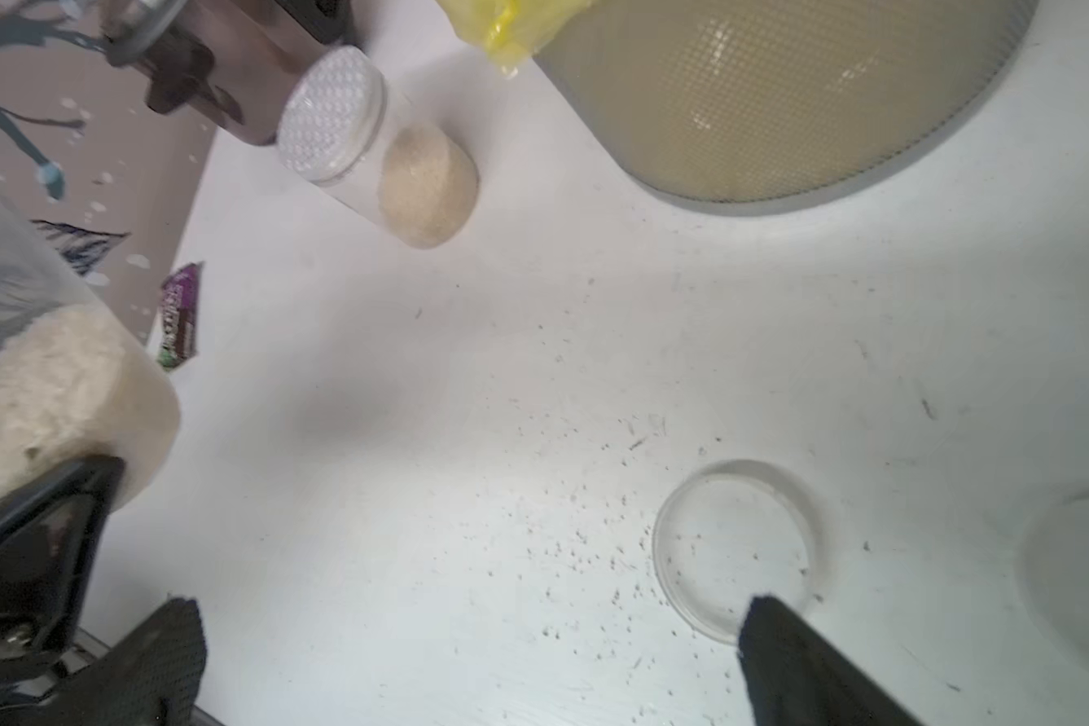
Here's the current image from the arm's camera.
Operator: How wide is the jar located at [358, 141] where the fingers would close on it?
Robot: 7.7 centimeters
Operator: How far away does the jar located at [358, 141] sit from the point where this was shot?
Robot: 33.2 centimeters
